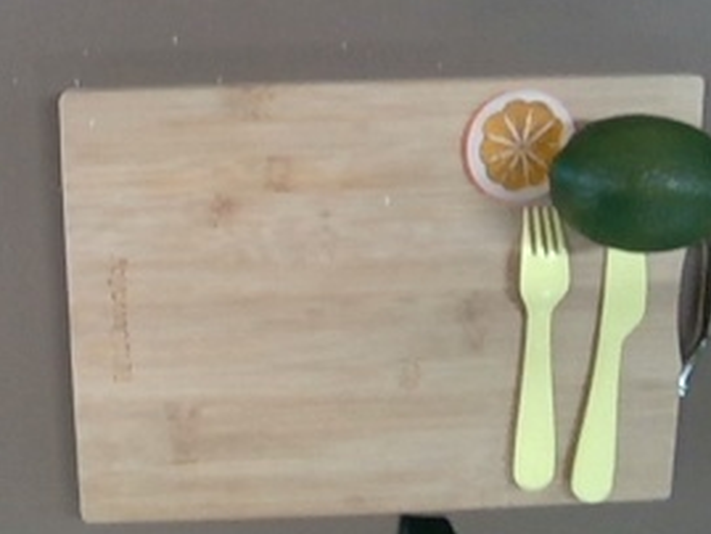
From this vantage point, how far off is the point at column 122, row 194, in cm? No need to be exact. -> 51 centimetres
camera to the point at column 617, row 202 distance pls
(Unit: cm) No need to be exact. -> 51 centimetres
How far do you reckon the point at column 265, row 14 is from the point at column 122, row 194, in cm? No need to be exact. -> 12 centimetres
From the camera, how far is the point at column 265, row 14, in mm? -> 514 millimetres
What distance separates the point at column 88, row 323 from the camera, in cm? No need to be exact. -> 53 centimetres
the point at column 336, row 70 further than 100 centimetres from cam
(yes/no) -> no
